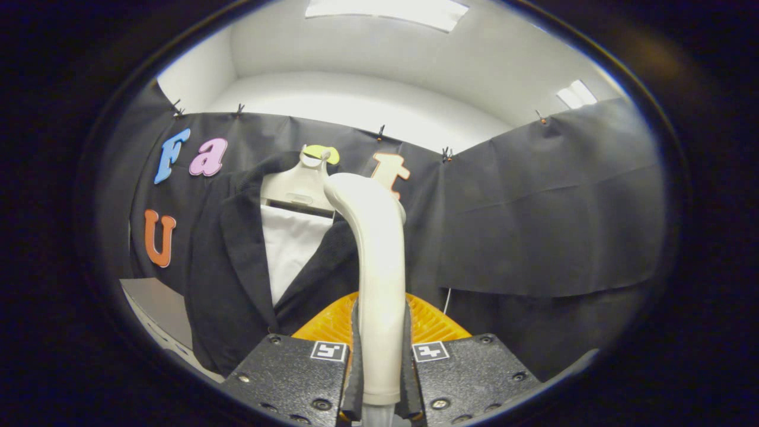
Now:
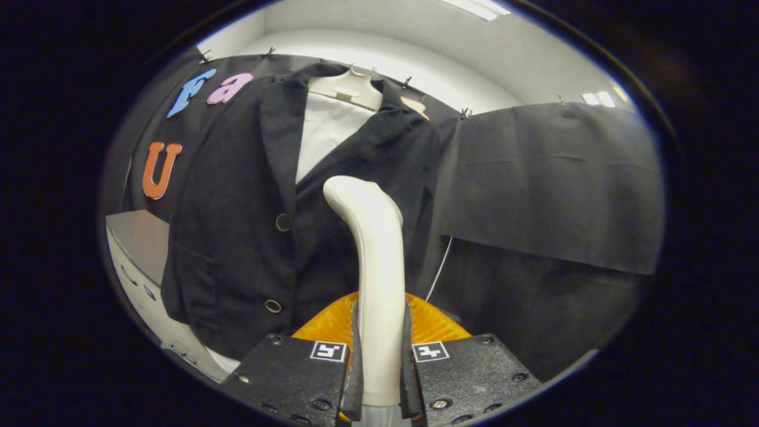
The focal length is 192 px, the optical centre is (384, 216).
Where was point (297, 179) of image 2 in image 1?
[274, 301]
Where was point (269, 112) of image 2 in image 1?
[232, 240]
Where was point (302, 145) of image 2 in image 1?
[270, 269]
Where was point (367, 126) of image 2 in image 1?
[323, 248]
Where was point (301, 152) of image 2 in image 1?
[271, 276]
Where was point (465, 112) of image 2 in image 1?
[446, 153]
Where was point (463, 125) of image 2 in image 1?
[446, 168]
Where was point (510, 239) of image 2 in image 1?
[506, 287]
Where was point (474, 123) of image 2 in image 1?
[456, 165]
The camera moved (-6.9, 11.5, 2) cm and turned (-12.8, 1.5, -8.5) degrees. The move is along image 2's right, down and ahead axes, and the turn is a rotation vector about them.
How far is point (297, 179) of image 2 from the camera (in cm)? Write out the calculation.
Match in image 1: (274, 301)
Lens distortion: too large to triangulate
Depth by eye ~ 20.2 cm
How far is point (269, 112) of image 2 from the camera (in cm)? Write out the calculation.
Match in image 1: (232, 240)
Lens distortion: too large to triangulate
Depth by eye ~ 17.5 cm
